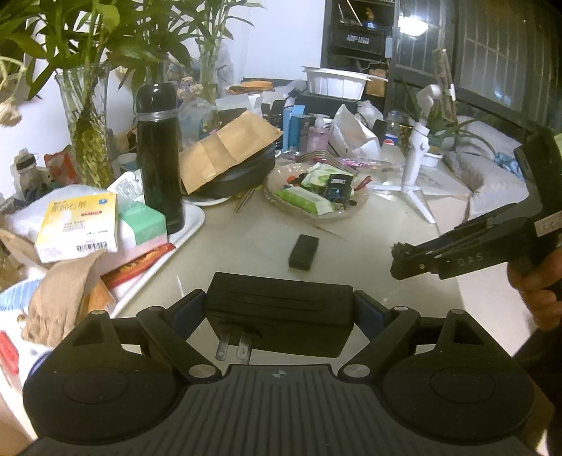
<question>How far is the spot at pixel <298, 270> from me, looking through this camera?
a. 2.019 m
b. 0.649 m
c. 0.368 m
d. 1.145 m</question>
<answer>c. 0.368 m</answer>
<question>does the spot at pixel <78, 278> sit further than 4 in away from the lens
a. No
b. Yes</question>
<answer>b. Yes</answer>
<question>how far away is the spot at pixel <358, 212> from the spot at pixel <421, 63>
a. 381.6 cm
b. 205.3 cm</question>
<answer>b. 205.3 cm</answer>
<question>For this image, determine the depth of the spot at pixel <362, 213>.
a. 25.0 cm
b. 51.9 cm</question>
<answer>b. 51.9 cm</answer>
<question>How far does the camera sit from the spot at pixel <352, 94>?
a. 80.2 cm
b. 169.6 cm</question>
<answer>a. 80.2 cm</answer>
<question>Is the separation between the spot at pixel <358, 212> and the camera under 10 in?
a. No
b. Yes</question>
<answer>a. No</answer>
